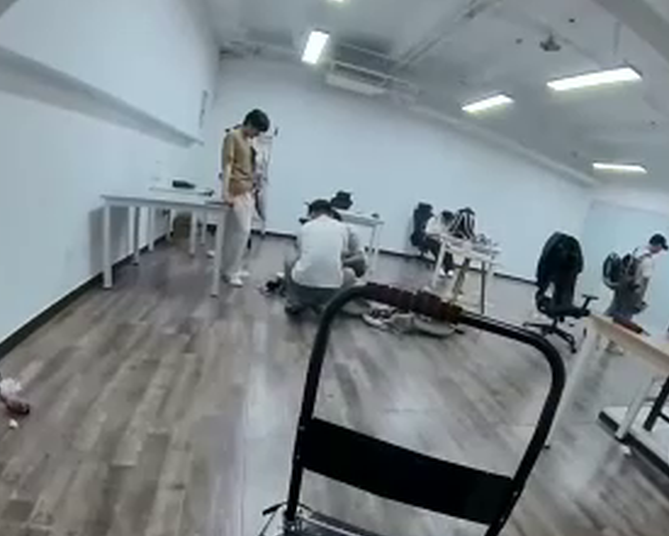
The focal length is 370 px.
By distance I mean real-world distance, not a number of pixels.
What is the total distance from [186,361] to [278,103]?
5.088 m

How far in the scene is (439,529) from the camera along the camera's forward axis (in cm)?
99.2

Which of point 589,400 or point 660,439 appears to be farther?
point 589,400

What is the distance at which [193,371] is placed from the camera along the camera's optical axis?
1804mm

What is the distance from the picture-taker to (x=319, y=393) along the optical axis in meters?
1.777

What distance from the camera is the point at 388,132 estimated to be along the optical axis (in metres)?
6.171

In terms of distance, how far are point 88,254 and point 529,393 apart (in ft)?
11.200

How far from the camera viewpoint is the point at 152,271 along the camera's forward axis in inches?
135.37

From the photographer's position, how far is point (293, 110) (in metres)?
5.969

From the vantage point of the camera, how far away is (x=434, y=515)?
3.466 feet

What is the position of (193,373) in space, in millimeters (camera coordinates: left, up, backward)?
(732, -512, -1789)

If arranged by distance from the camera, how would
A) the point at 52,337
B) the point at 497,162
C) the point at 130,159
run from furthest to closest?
1. the point at 497,162
2. the point at 130,159
3. the point at 52,337

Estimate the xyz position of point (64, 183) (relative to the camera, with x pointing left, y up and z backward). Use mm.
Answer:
(1726, 609, -2197)

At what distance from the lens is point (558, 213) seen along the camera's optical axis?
20.400ft

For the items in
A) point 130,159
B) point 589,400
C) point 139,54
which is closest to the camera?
point 589,400

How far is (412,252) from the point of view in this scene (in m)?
6.473

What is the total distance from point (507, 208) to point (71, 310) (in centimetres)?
642.6

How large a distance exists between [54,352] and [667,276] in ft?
24.363

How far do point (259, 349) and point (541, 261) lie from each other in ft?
9.150

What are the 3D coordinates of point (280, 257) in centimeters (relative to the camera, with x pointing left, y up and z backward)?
(70.9, 15.4, -497.8)

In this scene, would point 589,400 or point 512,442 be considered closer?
point 512,442

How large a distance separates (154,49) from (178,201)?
5.025ft

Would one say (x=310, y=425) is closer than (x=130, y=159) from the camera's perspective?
Yes
